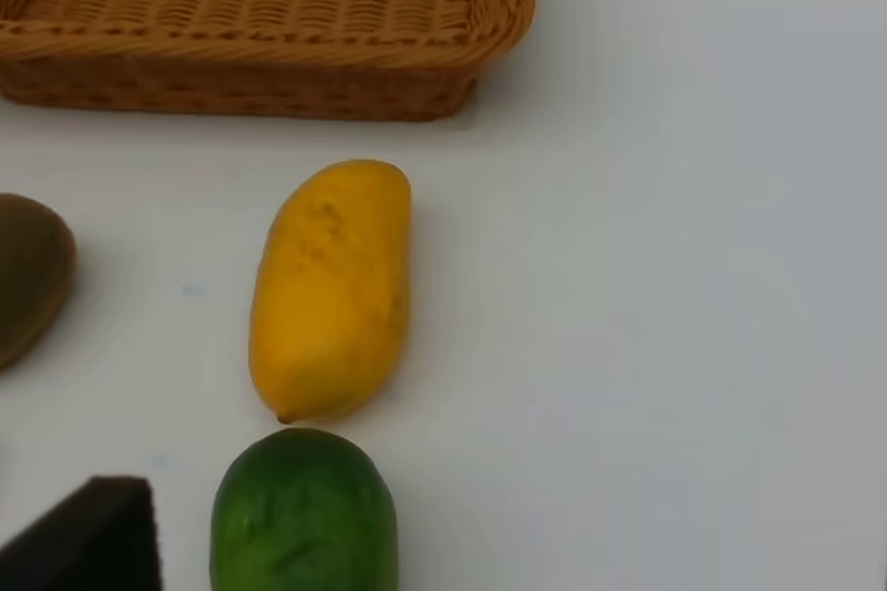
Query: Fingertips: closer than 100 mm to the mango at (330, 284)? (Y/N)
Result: N
